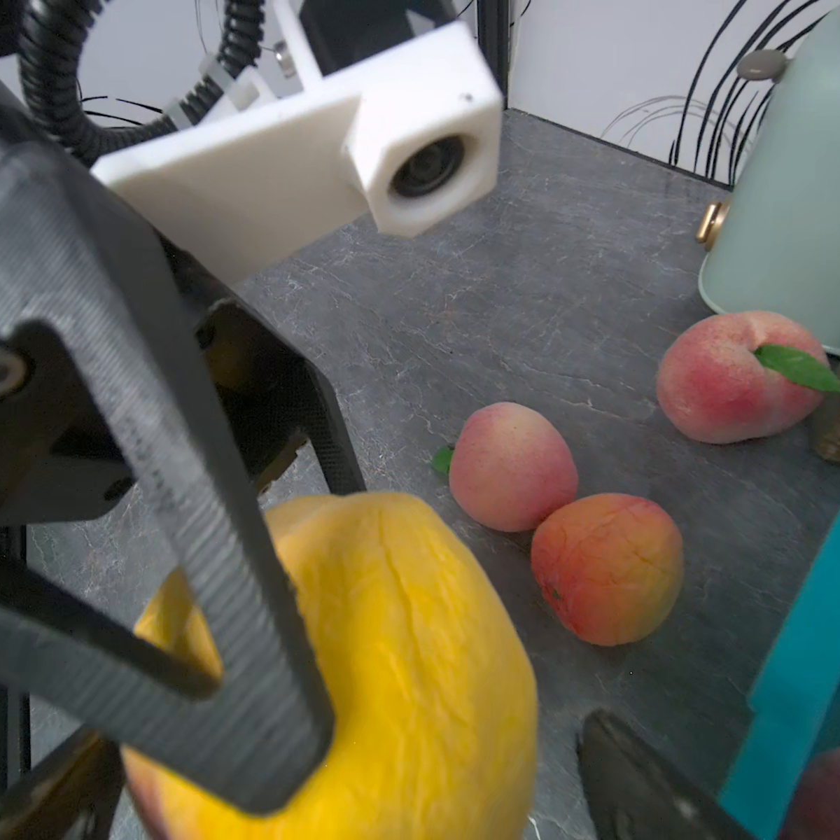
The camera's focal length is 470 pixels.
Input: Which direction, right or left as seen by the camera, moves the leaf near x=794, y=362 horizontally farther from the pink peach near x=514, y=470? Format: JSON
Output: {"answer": "right"}
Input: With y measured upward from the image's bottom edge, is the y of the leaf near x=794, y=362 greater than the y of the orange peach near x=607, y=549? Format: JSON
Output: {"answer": "yes"}
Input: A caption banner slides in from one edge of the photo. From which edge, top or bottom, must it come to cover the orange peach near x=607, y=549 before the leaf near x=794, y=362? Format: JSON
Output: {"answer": "bottom"}
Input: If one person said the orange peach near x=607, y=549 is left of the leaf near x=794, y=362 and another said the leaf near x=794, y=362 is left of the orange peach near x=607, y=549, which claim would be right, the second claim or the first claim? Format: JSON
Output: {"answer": "the first claim"}
